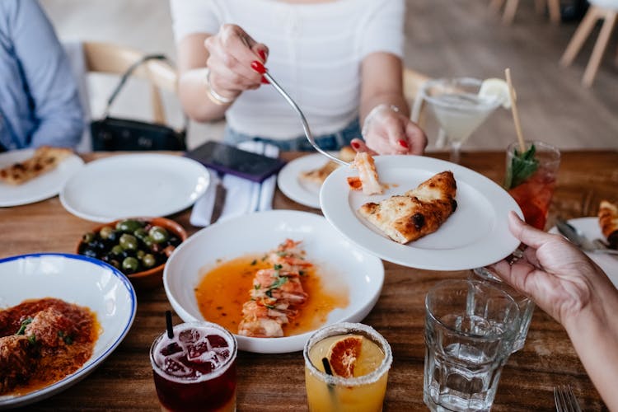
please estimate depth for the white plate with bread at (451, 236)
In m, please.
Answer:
Maybe 0.855 m.
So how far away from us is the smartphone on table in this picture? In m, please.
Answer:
I'd say 1.184 m.
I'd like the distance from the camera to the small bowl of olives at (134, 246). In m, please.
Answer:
It's roughly 0.964 m from the lens.
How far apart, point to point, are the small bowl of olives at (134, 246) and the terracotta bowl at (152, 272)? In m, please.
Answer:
Estimated: 0.058 m.
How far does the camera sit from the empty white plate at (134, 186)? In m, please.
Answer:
Estimated at 1.175 m.
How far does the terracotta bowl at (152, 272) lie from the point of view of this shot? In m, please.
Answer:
Around 0.923 m.
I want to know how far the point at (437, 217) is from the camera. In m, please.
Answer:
I'd say 0.860 m.
